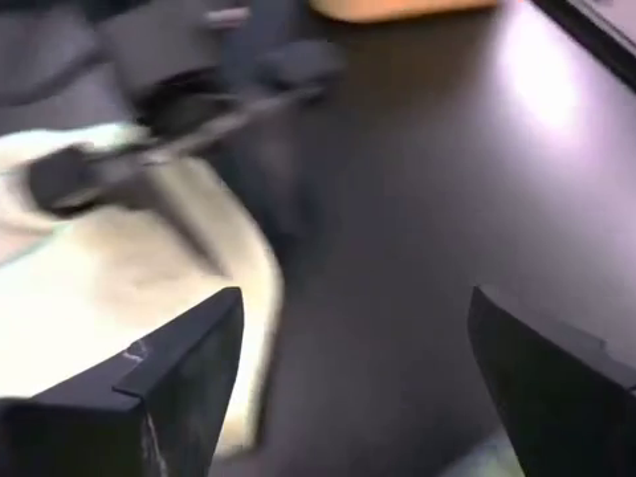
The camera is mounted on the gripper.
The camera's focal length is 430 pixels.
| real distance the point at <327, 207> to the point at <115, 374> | 0.28 m. |
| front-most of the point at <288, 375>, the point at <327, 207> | The point at <288, 375>. |
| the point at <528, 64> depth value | 0.43 m. |
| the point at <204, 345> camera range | 0.08 m. |
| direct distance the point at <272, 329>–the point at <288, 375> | 0.03 m. |
